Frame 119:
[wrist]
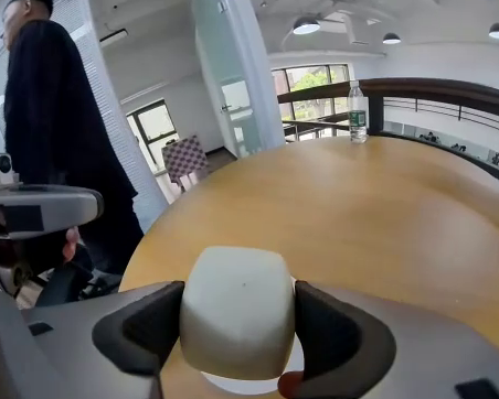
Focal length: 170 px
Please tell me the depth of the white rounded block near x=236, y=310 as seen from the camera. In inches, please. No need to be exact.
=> ~3 in.
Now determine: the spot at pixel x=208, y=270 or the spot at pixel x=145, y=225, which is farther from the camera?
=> The spot at pixel x=145, y=225.
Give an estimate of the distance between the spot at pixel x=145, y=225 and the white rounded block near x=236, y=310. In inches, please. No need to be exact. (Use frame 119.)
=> ~57 in.
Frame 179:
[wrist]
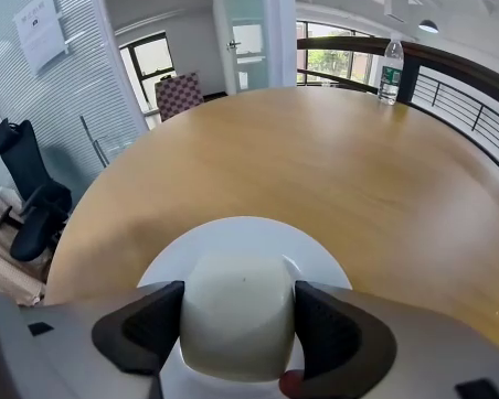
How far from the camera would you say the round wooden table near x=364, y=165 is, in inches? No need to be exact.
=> ~8 in.
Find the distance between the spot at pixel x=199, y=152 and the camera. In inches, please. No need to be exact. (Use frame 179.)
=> ~10 in.
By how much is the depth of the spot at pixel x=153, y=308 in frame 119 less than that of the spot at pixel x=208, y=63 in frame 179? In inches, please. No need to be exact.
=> 117 in.
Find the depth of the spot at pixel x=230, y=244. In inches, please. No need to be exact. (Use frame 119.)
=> ~12 in.
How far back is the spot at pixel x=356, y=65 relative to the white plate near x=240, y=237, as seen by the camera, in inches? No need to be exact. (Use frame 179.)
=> ~146 in.
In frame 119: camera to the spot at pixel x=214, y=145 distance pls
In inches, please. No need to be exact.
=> ~164 in.
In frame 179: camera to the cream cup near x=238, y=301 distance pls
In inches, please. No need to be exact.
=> ~3 in.
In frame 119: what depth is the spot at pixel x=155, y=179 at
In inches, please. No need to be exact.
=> ~45 in.
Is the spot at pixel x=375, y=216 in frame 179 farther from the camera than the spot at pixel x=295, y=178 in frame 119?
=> No.
